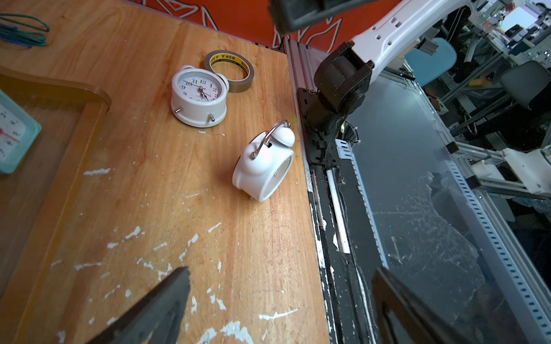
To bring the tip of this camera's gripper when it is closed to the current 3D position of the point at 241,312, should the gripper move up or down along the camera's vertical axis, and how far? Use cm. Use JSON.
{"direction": "down", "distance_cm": 10.7}

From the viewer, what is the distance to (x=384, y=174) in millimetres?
424

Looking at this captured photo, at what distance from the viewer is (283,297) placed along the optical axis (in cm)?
24.2

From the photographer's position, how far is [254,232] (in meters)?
0.271

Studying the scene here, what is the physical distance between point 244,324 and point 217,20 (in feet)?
2.094

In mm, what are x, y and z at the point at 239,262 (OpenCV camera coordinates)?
(-50, 114, 245)

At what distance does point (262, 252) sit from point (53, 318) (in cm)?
20.1

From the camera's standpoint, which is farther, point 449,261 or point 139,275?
point 449,261

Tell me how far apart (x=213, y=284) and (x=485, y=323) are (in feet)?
1.502

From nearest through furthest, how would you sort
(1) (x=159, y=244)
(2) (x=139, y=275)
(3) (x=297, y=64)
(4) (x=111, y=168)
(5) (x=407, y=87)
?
(2) (x=139, y=275), (1) (x=159, y=244), (4) (x=111, y=168), (3) (x=297, y=64), (5) (x=407, y=87)

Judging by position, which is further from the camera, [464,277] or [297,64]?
[297,64]

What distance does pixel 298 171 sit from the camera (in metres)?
0.347

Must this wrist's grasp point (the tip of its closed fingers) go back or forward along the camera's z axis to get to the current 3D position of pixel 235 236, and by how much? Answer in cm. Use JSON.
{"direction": "forward", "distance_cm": 16.3}

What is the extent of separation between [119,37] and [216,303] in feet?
1.493

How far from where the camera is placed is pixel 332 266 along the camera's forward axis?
0.942ft

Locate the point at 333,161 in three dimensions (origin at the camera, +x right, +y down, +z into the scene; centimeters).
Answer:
(10.9, -1.0, 38.3)

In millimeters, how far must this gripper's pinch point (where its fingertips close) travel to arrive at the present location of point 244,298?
170

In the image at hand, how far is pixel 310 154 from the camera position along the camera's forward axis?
373mm

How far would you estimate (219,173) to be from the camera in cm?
29.5

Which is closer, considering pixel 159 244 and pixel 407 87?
pixel 159 244

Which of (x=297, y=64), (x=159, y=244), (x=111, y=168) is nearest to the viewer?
(x=159, y=244)

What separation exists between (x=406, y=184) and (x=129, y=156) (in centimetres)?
52.1

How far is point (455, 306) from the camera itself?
0.323 m

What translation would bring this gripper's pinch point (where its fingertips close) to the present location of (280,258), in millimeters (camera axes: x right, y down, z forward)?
(3, 68, 169)

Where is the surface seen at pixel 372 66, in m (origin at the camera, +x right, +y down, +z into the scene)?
(0.145, -0.145, 0.298)

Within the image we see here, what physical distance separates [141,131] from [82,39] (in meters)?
0.204

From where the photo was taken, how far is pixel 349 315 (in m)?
0.261
